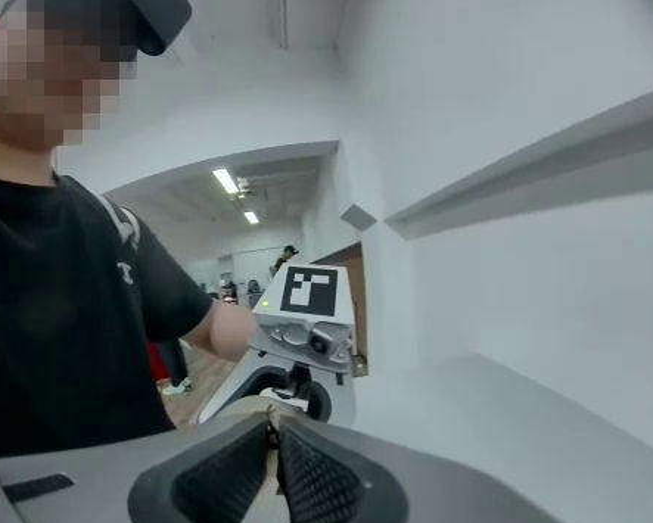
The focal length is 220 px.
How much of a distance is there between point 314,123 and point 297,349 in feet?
6.22

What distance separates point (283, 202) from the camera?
5071mm

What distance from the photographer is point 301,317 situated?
18.1 cm

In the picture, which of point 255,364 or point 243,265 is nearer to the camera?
point 255,364

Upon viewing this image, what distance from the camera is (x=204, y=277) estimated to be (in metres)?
4.66

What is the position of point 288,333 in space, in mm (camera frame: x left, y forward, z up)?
(32, 183, -62)

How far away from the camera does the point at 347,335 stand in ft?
0.60

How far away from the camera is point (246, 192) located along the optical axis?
4123 mm

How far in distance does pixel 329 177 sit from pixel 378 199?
1.73 metres

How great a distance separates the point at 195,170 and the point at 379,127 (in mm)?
1431

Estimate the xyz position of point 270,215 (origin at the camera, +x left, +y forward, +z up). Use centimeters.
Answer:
(123.0, 498.1, 106.2)

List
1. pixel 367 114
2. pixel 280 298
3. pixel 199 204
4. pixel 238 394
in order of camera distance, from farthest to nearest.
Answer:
pixel 199 204, pixel 367 114, pixel 280 298, pixel 238 394

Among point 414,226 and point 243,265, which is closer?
point 414,226

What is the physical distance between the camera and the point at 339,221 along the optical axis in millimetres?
2918

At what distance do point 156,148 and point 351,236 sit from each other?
2.06m

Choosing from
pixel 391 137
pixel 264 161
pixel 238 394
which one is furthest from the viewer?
pixel 264 161

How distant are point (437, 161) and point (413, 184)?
22.3cm

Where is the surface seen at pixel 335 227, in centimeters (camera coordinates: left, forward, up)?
(-12.8, 320.9, 47.5)

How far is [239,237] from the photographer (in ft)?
15.88

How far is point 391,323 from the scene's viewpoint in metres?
1.59

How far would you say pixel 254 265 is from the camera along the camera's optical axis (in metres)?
4.87

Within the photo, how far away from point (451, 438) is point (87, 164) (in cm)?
306.4

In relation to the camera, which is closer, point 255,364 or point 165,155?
point 255,364
